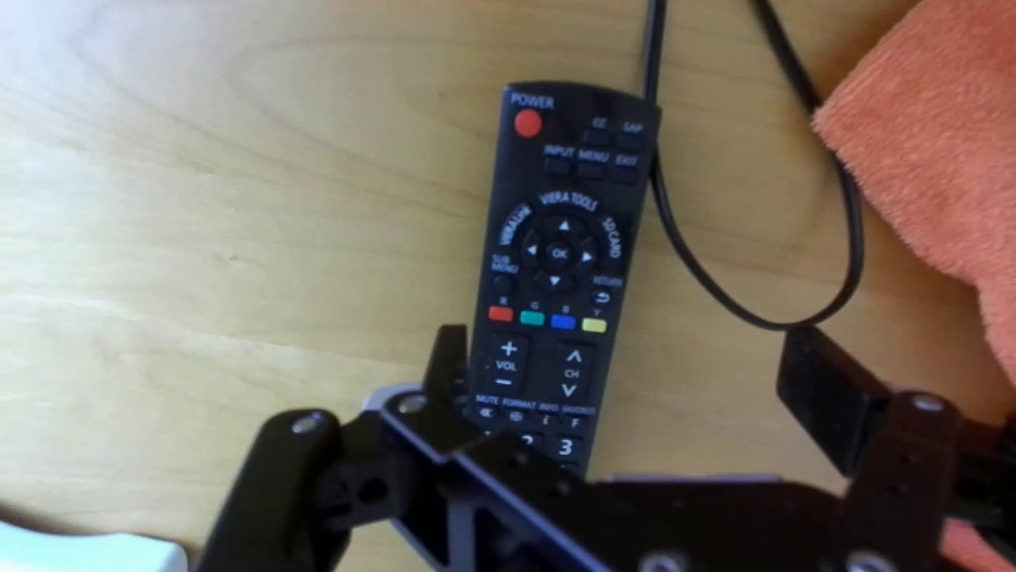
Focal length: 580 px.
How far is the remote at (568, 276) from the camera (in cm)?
19.6
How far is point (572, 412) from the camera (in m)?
0.214
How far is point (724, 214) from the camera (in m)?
0.223
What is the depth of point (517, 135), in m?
0.185
